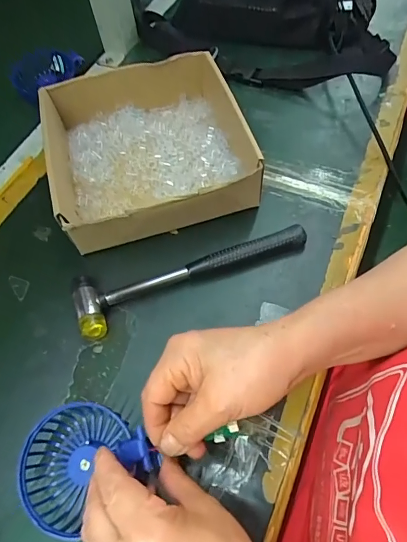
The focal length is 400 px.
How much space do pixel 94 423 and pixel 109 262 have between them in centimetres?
16.1

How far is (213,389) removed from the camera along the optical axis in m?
0.257

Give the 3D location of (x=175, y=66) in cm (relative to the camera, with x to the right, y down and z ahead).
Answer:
(-3.2, -23.7, 46.8)

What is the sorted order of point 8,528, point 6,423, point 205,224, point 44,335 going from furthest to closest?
point 205,224 → point 44,335 → point 6,423 → point 8,528

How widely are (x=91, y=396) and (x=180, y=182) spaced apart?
0.239m

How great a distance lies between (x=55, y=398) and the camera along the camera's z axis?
35.2 cm

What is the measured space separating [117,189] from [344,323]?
0.944ft

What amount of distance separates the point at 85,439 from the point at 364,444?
0.690 feet

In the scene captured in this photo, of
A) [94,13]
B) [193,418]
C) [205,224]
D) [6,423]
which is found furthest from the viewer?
[94,13]

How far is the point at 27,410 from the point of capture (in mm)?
345

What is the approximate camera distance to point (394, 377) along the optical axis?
281 millimetres

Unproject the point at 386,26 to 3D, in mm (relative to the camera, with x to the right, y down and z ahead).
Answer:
(266, -355, 585)

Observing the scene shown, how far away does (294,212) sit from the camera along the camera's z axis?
1.434 feet

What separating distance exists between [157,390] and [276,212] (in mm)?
248

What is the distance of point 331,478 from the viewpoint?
0.326 meters

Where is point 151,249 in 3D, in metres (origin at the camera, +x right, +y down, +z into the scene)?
(-0.056, -0.023, 0.429)

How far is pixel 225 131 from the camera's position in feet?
1.560

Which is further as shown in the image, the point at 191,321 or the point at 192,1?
the point at 192,1

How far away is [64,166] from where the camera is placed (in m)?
0.441

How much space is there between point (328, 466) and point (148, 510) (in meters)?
0.174

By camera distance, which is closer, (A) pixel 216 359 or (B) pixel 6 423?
(A) pixel 216 359

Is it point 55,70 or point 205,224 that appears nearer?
point 205,224

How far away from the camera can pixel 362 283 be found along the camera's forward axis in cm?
30.6
